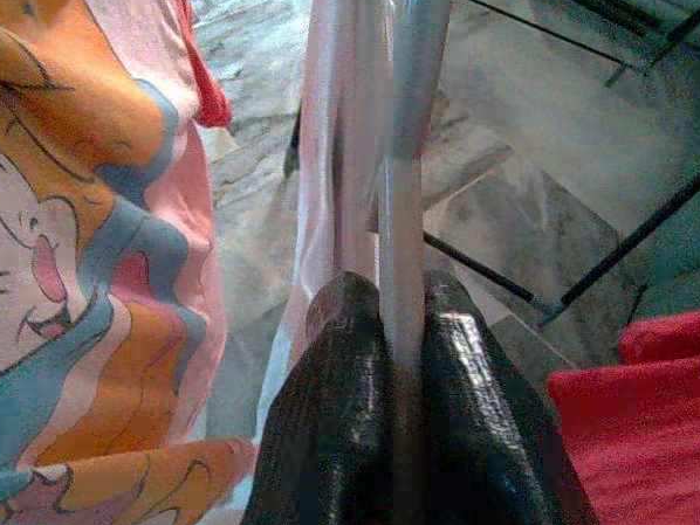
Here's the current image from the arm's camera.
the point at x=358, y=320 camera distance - 3 inches
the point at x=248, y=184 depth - 35 inches
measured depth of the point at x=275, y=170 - 35 inches
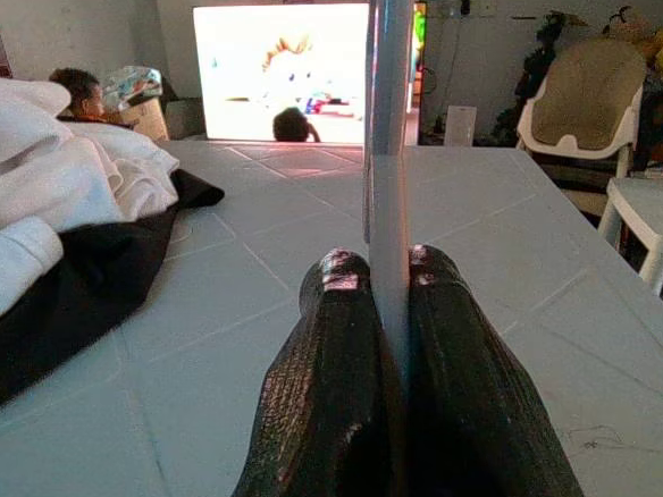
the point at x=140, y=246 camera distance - 12 inches
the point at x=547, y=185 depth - 21 inches
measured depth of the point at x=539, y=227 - 17 inches
